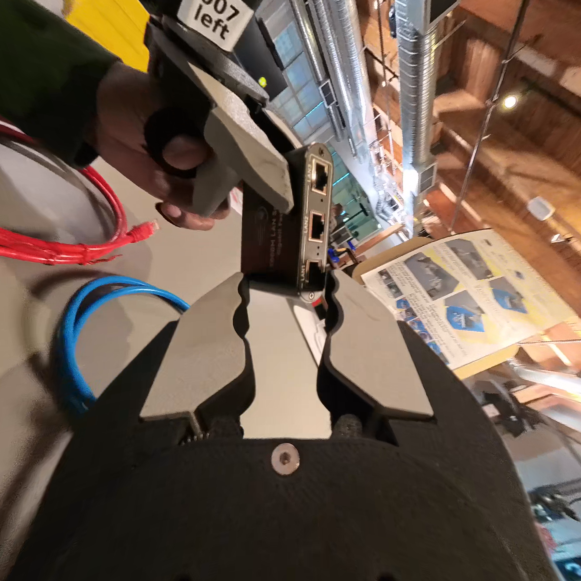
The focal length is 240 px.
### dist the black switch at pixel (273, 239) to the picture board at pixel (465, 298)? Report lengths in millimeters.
around 594 millimetres

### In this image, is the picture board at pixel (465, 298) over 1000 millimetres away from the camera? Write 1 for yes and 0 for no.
0

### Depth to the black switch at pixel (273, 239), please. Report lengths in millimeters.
around 127 millimetres

